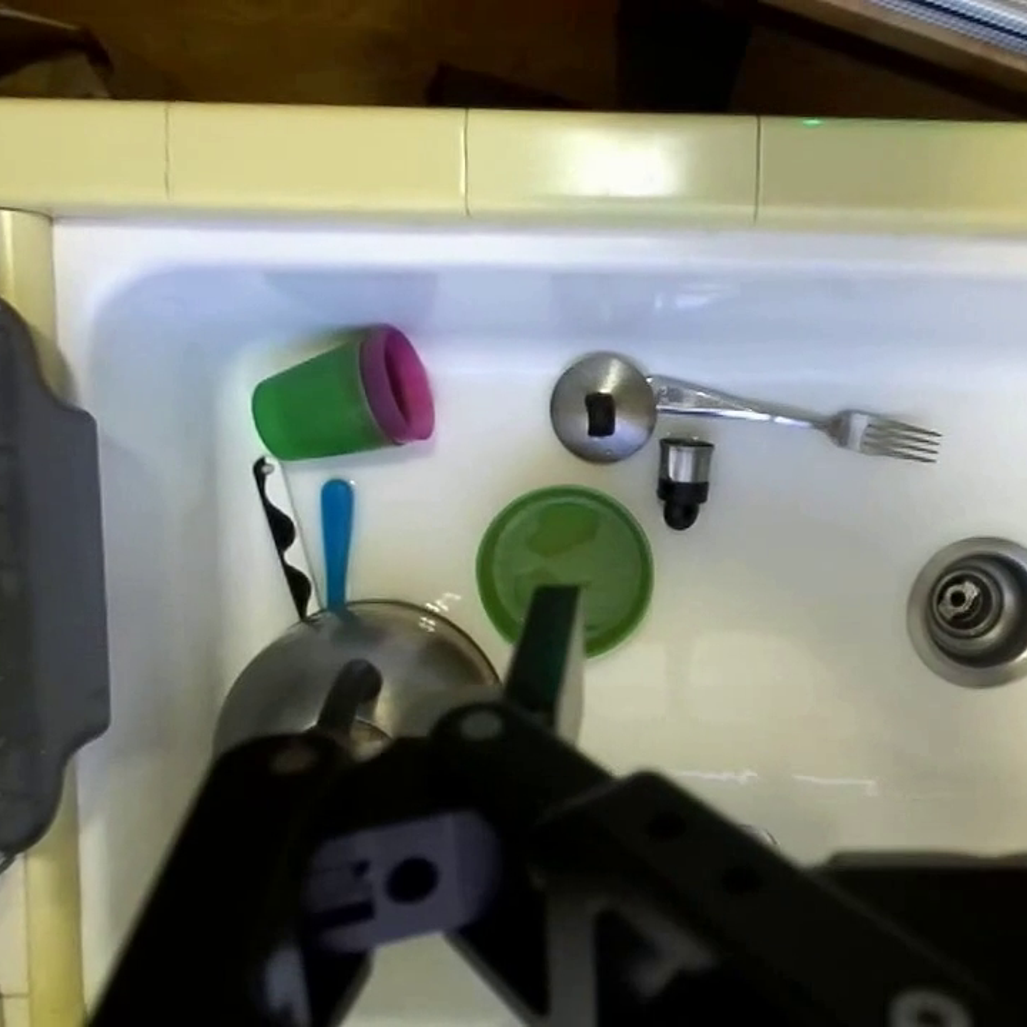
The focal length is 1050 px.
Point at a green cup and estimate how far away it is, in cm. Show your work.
Pixel: (321, 398)
Edge pixels: (253, 412), (426, 377)
Size in the image = √((426 − 253)² + (412 − 377)²) = 177 px
True size ≈ 11.7 cm
Distance = focal length × true size / size in the image = 1050 × 11.7 / 177 = 69.4 cm
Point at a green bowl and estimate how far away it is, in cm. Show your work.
Pixel: (566, 542)
Edge pixels: (476, 552), (652, 583)
Size in the image = √((652 − 476)² + (583 − 552)²) = 179 px
True size ≈ 12.3 cm
Distance = focal length × true size / size in the image = 1050 × 12.3 / 179 = 72.2 cm
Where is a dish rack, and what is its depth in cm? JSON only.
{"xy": [50, 558], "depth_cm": 55.3}
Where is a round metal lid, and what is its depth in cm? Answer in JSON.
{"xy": [599, 407], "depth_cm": 72.7}
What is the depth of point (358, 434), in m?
0.694
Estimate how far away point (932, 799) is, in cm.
78.2
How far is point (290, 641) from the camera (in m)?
0.684
